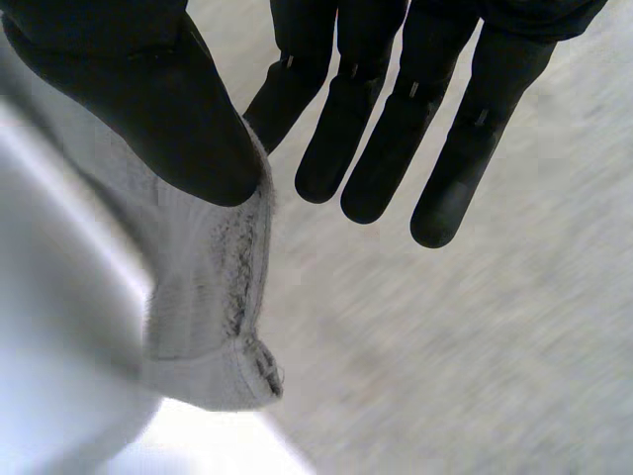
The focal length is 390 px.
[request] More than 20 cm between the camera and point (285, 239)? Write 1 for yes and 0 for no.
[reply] 1
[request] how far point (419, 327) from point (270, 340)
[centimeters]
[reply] 18.8 cm
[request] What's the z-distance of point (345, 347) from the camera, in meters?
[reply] 0.487 m
